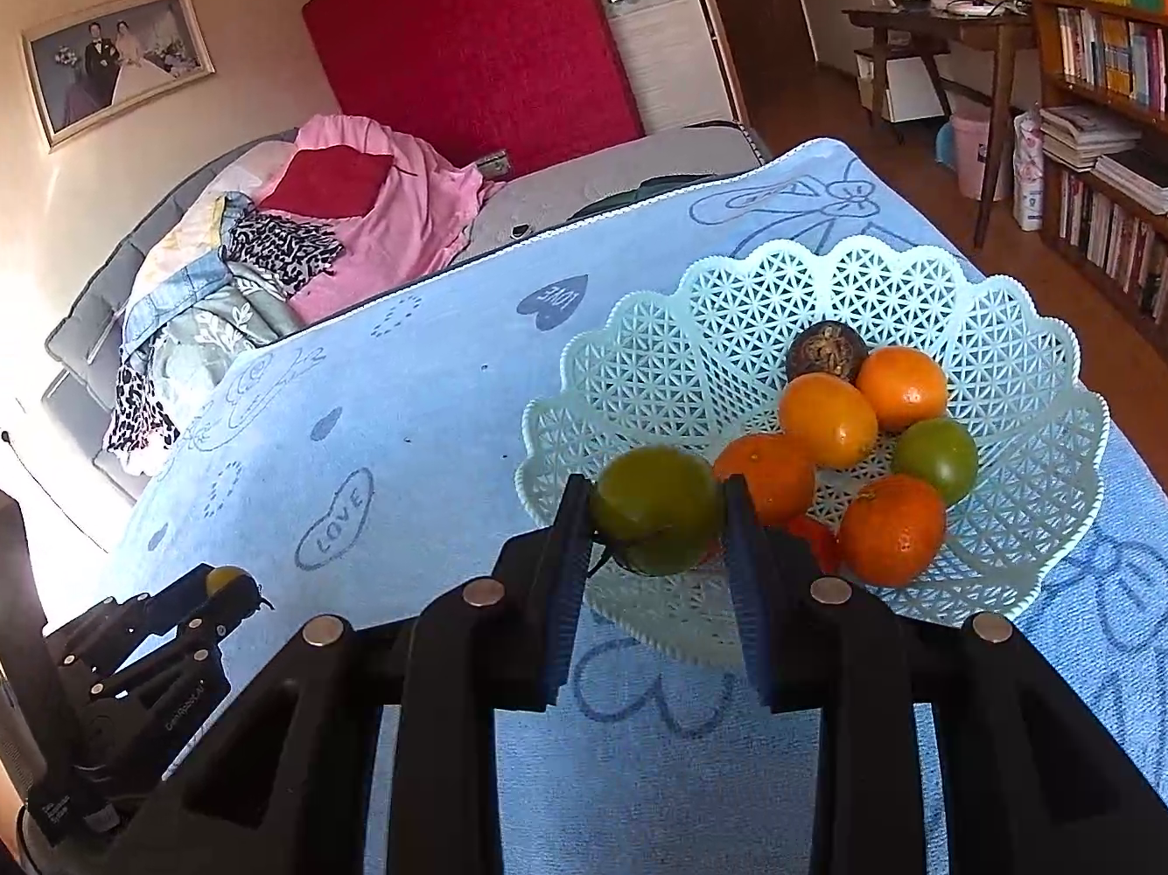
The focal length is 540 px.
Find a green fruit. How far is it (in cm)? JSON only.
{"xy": [655, 503], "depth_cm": 10.9}
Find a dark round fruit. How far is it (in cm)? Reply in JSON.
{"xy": [830, 346], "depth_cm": 23.2}
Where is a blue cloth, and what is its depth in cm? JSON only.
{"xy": [650, 795], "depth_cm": 13.2}
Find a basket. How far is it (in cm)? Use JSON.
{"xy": [684, 370], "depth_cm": 26.3}
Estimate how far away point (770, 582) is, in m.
0.081
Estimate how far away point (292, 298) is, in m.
1.074
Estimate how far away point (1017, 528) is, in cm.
14.0
